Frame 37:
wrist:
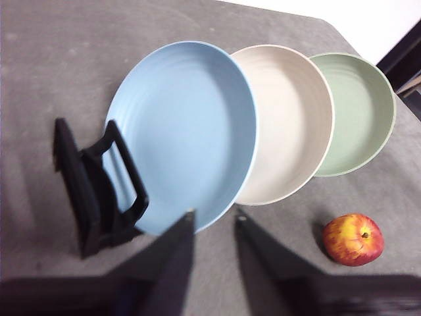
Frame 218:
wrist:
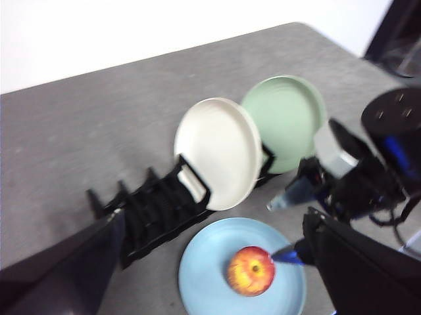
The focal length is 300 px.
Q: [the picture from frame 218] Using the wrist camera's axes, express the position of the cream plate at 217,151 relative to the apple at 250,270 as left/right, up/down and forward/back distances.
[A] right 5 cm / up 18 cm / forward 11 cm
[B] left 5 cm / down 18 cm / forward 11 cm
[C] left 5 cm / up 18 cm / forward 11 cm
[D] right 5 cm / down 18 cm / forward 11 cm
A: C
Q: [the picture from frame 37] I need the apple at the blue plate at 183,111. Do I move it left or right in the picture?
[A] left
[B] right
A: A
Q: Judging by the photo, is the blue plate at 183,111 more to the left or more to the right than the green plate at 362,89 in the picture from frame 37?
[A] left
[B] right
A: A
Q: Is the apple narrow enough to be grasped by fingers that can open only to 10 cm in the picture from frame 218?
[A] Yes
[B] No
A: A
